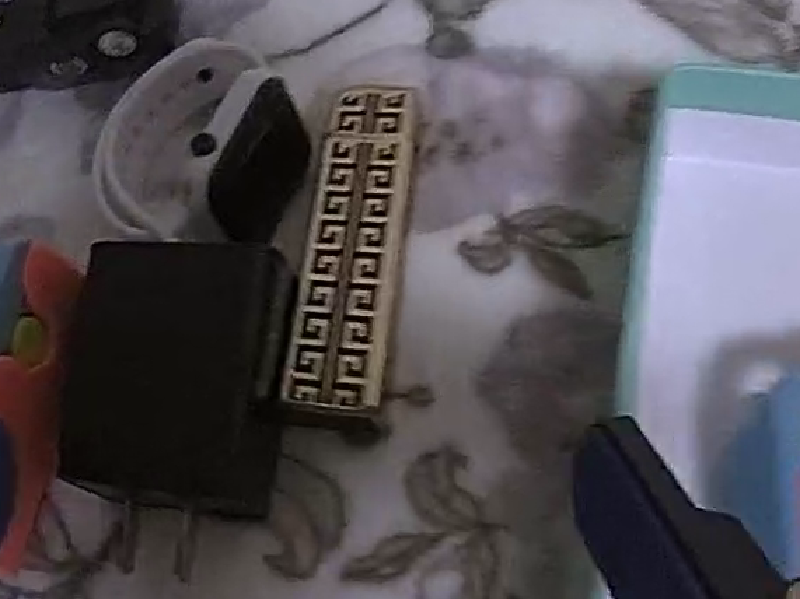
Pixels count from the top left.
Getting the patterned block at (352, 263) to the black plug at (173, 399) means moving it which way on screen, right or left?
Left
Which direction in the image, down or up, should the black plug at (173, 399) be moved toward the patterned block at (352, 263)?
Up
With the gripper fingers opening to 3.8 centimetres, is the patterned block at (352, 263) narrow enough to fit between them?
Yes
